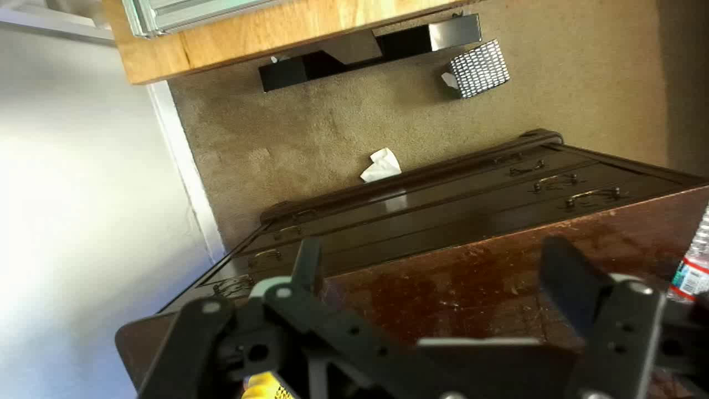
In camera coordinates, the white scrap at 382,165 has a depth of 128cm.
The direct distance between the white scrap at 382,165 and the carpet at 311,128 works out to 26cm.
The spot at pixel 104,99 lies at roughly 107cm from the camera.
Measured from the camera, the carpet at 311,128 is 131cm away.
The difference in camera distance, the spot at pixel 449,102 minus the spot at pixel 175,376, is 117cm.
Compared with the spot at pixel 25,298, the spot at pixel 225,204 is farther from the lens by 65cm.
